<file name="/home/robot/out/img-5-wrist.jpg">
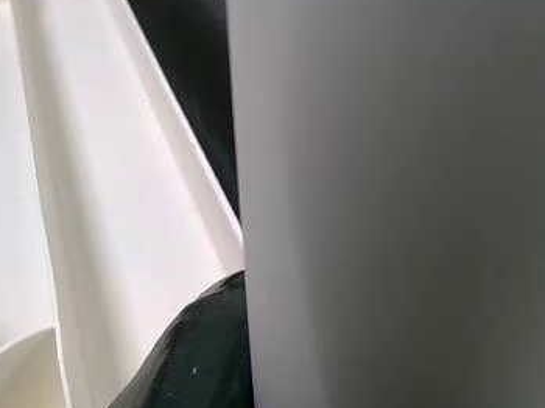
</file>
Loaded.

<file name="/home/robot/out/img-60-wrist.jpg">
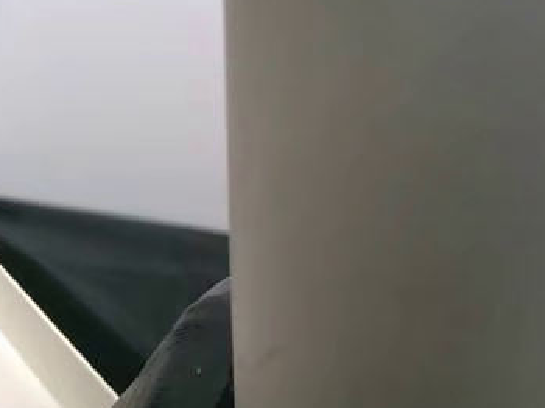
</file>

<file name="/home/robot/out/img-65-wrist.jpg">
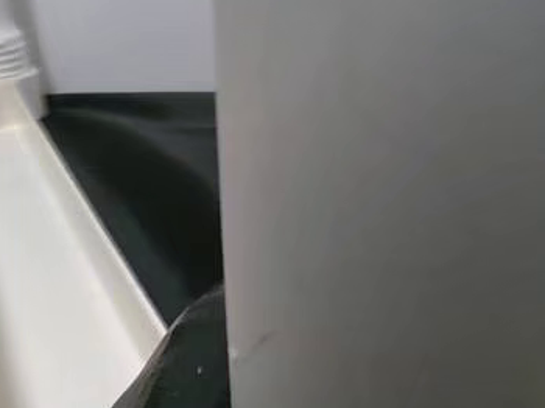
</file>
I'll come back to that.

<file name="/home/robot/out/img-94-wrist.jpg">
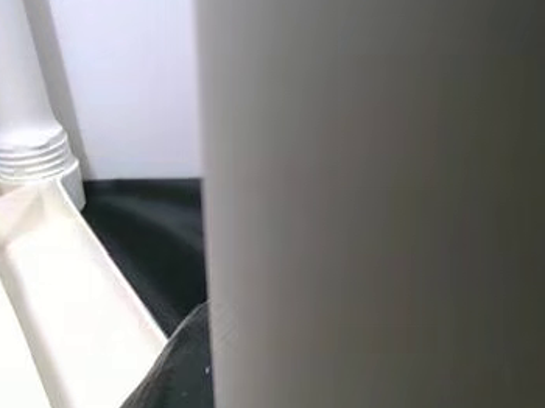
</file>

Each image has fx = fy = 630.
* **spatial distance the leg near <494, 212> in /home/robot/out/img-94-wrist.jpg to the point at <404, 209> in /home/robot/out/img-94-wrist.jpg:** 0.7 cm
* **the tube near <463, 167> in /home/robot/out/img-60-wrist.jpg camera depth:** 4.9 cm
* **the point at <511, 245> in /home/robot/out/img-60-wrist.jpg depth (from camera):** 5.1 cm
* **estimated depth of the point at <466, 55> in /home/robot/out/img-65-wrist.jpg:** 4.6 cm
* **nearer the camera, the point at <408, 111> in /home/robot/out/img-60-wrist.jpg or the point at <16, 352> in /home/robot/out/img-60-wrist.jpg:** the point at <408, 111> in /home/robot/out/img-60-wrist.jpg
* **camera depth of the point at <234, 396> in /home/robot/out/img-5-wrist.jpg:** 6.1 cm
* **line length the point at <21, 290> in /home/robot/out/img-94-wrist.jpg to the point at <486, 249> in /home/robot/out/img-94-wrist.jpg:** 38.3 cm
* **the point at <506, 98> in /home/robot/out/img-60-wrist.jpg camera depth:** 4.7 cm
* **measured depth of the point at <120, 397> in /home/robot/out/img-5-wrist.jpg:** 6.3 cm
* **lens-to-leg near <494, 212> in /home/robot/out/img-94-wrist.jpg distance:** 5.0 cm
